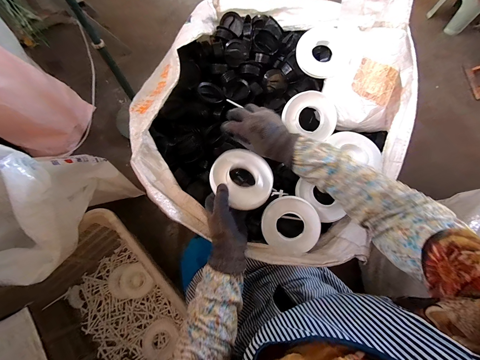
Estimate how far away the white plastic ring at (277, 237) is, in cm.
46.9
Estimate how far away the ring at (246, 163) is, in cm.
44.8
